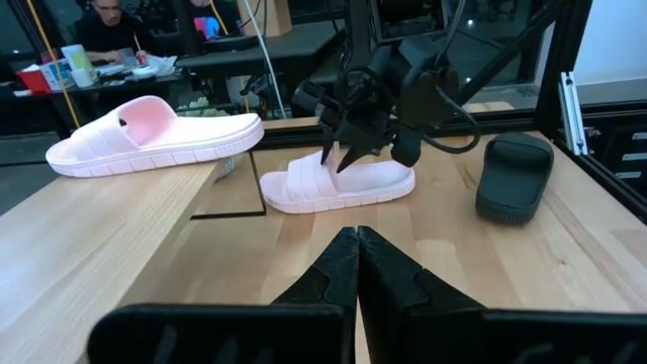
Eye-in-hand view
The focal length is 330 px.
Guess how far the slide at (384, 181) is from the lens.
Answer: 0.501 metres
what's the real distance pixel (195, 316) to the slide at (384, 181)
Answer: 0.479 metres
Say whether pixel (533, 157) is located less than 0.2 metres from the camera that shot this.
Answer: no
